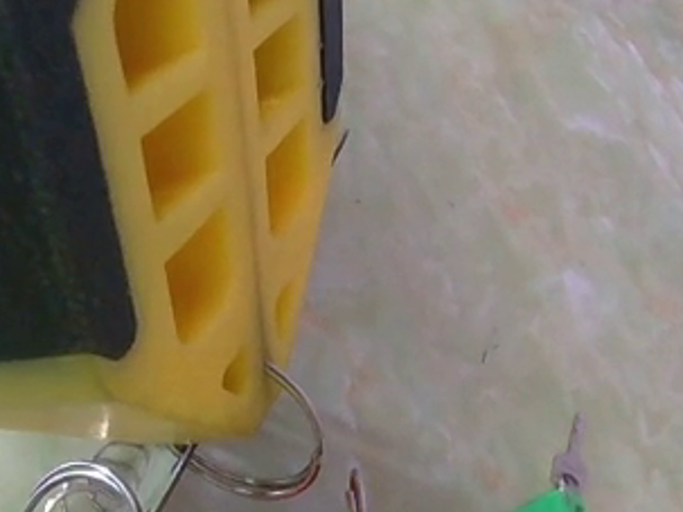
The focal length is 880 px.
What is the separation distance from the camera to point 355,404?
0.311 meters

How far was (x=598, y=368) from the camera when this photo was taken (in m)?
0.379

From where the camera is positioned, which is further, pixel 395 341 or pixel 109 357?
pixel 395 341

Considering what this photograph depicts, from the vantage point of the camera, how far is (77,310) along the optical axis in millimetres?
61

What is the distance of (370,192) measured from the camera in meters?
0.355

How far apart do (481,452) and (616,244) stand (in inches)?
5.60

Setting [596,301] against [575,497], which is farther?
[596,301]

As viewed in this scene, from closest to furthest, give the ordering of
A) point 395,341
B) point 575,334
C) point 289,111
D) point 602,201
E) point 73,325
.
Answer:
point 73,325, point 289,111, point 395,341, point 575,334, point 602,201

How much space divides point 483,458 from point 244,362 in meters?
0.256

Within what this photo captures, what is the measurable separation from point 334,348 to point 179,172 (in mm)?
244

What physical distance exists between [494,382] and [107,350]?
0.296 metres

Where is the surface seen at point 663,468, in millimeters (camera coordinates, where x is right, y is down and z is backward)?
(138, 91, -373)

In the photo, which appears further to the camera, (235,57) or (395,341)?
(395,341)

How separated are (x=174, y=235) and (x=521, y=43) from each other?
403 mm

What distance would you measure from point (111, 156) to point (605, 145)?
0.417 meters

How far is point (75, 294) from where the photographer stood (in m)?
0.060

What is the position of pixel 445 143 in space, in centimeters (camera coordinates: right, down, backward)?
(4.6, -5.0, -38.8)

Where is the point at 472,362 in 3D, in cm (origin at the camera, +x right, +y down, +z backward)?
(5.1, 4.2, -34.5)

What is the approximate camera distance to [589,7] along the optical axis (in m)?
0.491

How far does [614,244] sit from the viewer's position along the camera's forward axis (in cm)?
41.8

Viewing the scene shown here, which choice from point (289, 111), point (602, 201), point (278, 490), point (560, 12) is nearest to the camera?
point (289, 111)

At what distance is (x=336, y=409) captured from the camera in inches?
12.07

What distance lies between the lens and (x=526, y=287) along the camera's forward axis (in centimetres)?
37.7
